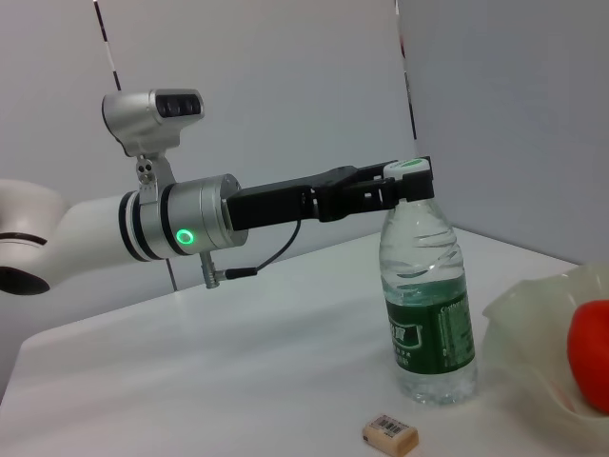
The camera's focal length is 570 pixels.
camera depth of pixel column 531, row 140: 25.4in.
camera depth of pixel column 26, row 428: 20.2in.
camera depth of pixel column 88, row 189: 29.9in.
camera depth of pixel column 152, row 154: 17.3in.
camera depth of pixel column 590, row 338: 14.9in.
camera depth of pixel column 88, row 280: 30.7in.
